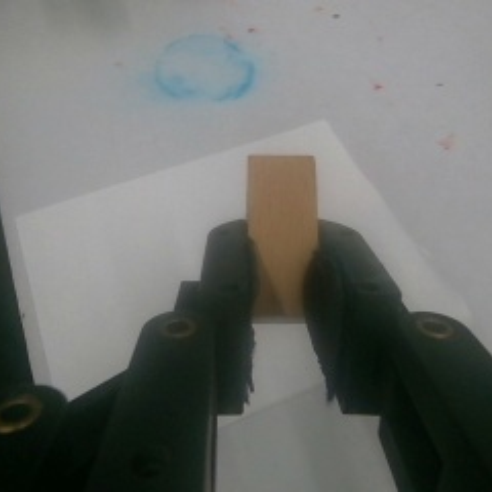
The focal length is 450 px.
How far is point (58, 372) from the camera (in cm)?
15.6
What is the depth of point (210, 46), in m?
0.225
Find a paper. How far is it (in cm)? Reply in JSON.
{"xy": [119, 255], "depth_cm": 17.5}
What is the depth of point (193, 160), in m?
0.195
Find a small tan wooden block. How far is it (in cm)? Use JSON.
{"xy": [281, 206], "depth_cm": 9.8}
